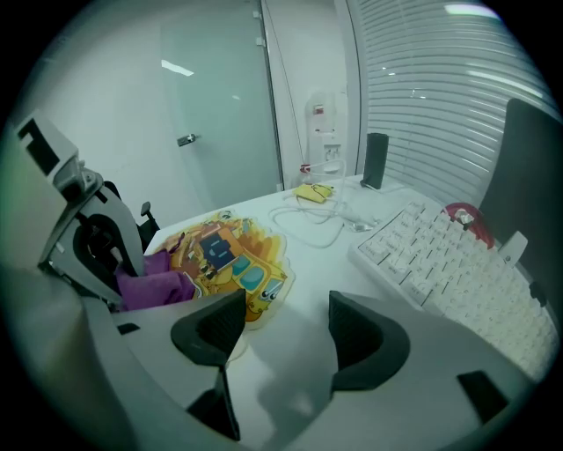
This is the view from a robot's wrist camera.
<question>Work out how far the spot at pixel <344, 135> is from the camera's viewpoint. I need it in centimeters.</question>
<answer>~136.3 centimeters</answer>
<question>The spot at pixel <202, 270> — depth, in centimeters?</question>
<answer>~14.0 centimeters</answer>
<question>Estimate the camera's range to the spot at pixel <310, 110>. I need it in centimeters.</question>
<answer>~121.8 centimeters</answer>
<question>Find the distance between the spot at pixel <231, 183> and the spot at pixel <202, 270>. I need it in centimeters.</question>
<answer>~128.8 centimeters</answer>
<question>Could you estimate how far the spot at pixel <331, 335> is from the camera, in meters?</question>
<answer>~0.079 meters</answer>
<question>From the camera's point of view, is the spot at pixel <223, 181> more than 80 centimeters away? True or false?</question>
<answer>true</answer>
